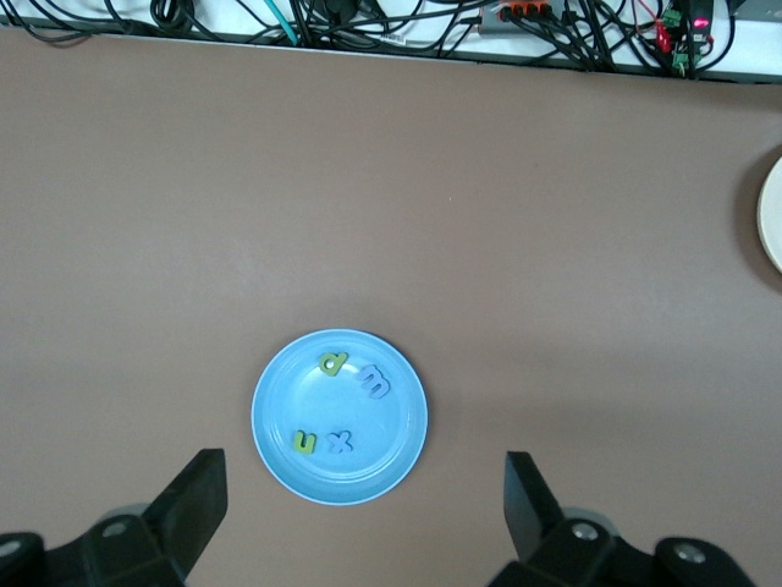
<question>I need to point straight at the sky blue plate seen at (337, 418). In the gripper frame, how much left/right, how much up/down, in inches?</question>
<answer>2.3 to the left, then 4.4 down</answer>
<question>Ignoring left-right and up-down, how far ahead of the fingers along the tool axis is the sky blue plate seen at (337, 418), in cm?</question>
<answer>38.2</answer>
